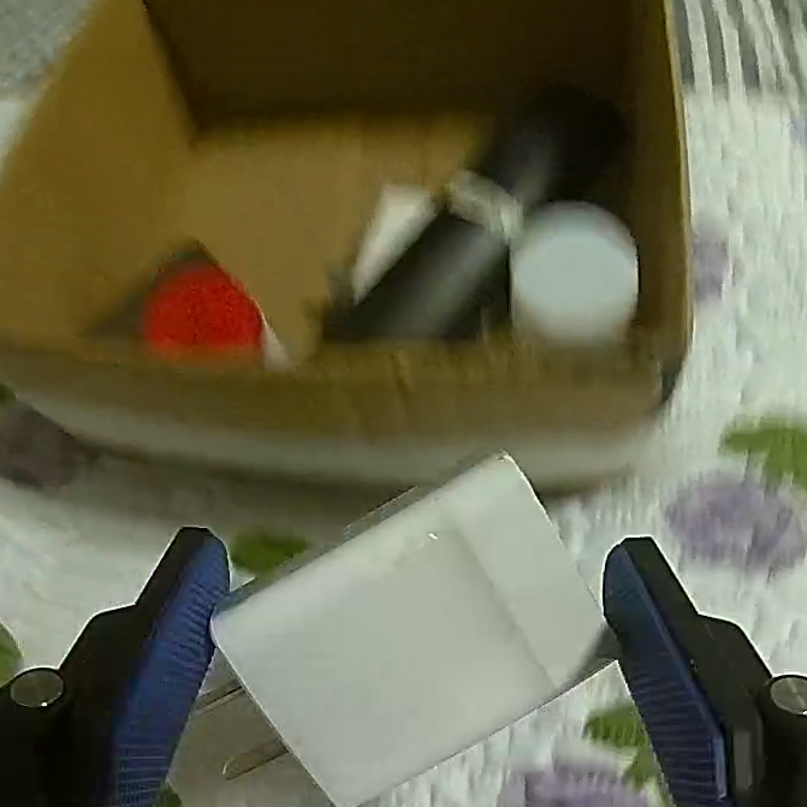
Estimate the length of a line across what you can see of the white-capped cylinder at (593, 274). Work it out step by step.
Physical span ≈ 3.1 cm
Edge pixels: (510, 274), (638, 274)
Span in the image = 638 - 510 = 128 px
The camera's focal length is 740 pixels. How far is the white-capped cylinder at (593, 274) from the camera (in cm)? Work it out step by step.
Depth = focal length * physical span / span in the image = 740 * 3.1 / 128 = 17.9 cm
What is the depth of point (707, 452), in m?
0.241
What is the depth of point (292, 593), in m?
0.100
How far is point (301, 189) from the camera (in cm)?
32.5
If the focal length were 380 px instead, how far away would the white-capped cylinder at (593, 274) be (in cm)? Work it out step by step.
Depth = focal length * physical span / span in the image = 380 * 3.1 / 128 = 9.2 cm
